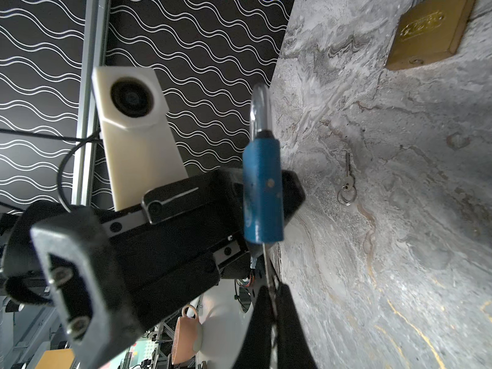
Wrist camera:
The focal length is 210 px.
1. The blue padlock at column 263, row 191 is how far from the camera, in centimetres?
7
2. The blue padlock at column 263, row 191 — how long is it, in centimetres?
6
